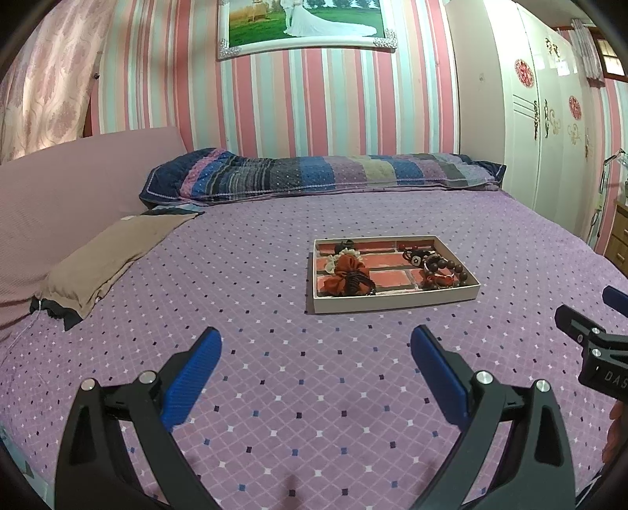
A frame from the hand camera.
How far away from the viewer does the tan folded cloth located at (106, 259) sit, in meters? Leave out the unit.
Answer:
0.585
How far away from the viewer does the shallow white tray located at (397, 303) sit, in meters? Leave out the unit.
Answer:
0.405
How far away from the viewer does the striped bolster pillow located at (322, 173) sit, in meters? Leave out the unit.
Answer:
1.169
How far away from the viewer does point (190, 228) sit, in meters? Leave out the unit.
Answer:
0.864
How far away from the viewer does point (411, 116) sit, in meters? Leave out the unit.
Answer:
1.535
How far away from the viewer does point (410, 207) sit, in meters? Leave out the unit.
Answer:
0.934
